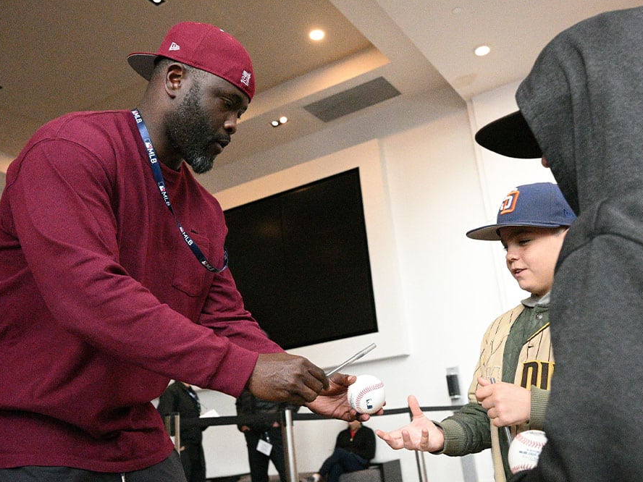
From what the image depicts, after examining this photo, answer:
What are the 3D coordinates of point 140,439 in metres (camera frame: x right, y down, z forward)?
(-0.45, 0.50, 1.65)

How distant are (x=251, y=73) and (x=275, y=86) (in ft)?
19.7

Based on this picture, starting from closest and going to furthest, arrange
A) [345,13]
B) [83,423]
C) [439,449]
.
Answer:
[83,423]
[439,449]
[345,13]

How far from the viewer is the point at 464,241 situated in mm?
6992

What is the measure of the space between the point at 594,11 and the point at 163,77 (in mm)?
4900

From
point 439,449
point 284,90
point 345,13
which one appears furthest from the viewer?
point 284,90

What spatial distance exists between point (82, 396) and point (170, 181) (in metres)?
0.70

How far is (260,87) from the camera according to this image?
7864mm

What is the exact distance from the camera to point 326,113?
798 centimetres

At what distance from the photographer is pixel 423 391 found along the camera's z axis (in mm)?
6889

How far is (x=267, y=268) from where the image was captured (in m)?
8.18

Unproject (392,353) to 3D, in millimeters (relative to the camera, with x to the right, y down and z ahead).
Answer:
(760, 1211, 7046)

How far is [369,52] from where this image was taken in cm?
717

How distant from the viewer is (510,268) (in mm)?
2251

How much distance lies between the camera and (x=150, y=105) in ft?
6.43

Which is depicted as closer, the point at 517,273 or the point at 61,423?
the point at 61,423

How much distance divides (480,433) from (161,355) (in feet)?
3.71

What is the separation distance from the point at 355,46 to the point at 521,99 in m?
6.47

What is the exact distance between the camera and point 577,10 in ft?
18.3

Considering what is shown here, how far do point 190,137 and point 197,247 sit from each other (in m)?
0.32

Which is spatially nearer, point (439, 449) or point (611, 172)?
point (611, 172)

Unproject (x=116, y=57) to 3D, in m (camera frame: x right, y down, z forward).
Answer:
(-2.17, -1.94, 7.01)

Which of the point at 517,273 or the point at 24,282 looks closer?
the point at 24,282
